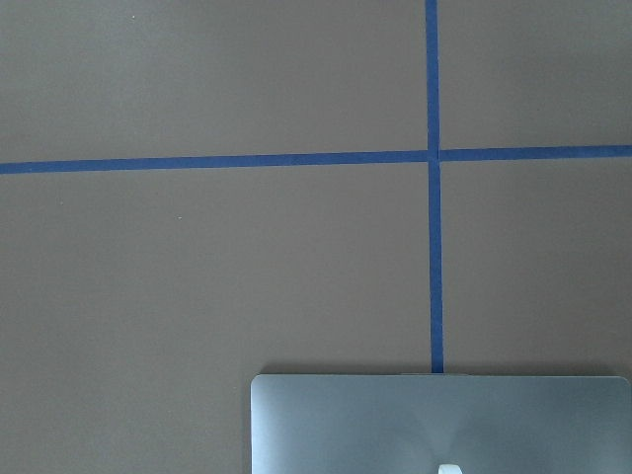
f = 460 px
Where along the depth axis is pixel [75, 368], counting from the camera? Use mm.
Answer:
419 millimeters
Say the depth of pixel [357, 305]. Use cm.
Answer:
39.7 centimeters
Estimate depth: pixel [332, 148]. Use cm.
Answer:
40.2 centimeters
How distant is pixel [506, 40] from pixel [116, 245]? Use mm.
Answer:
387 millimeters
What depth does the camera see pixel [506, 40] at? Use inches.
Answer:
15.3 inches
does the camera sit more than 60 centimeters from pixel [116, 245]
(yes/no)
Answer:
no
